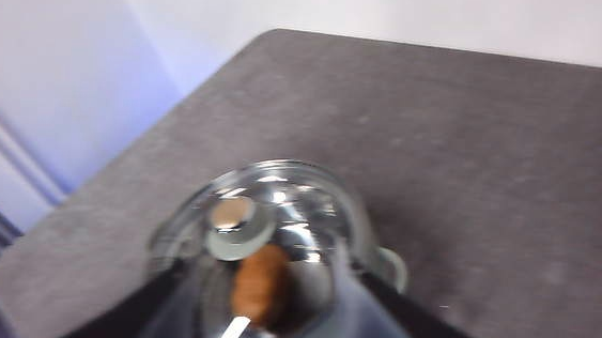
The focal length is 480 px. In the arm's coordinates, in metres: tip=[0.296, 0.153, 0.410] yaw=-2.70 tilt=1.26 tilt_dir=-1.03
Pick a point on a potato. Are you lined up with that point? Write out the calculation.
Potato: at (260, 286)
Going straight down, the gripper lands: below the image
Error right in the image ≈ -0.091 m
Error up in the image ≈ 0.220 m
Image right, in the arm's axes = (cos(yaw), sin(yaw)) = (cos(-2.70), sin(-2.70)) = (-0.904, -0.427)
Image up, in the arm's axes = (-sin(yaw), cos(yaw)) = (0.427, -0.904)
Move = error right * image right + error up * image up = -0.091 * (-0.904, -0.427) + 0.220 * (0.427, -0.904) = (0.176, -0.160) m
New position = tip + move = (0.296, 0.153) + (0.176, -0.160) = (0.472, -0.007) m
Length of the move = sqrt(0.176^2 + (-0.160)^2) = 0.238 m
Lined up (within 0.02 m)? 0.238 >= 0.02, so no
